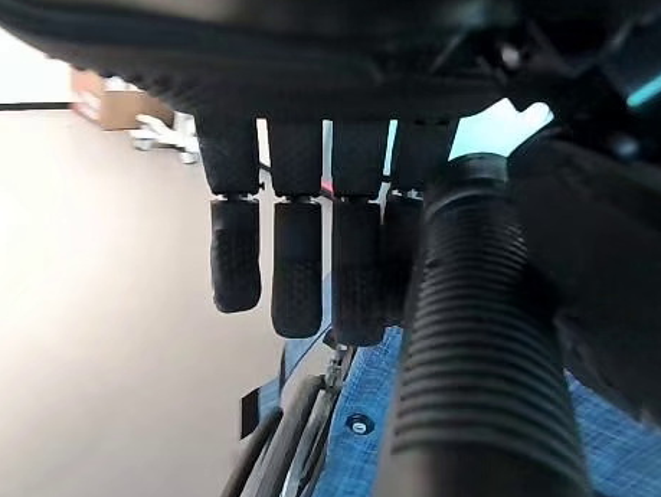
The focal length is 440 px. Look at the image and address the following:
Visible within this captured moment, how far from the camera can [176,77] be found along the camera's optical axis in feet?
0.21

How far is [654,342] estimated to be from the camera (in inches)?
2.05

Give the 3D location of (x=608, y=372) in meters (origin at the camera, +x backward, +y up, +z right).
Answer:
(-0.059, -0.017, 0.039)

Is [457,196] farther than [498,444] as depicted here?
Yes

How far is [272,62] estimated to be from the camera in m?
0.06

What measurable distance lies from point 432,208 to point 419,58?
0.03m

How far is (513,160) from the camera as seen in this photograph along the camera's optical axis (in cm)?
6.1

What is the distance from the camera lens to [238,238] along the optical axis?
0.13 meters

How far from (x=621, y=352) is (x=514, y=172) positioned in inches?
1.09

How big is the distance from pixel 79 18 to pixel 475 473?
0.07m

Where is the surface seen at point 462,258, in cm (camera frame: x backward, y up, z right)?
(-6.2, -0.1, 1.9)

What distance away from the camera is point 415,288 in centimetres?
6.4

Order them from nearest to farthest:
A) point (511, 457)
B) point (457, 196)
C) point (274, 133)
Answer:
point (511, 457) → point (457, 196) → point (274, 133)

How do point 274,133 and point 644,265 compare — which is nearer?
point 644,265

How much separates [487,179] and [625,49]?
3.2 centimetres

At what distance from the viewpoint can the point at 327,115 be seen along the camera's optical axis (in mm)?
79

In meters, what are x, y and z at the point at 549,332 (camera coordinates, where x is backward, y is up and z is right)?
(-0.056, -0.011, 0.029)

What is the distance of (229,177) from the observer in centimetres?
12.0

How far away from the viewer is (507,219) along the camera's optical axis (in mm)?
69

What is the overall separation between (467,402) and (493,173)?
0.05 m

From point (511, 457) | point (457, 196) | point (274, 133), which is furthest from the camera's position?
point (274, 133)

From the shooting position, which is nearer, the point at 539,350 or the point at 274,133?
the point at 539,350

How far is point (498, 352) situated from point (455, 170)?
4.4 cm
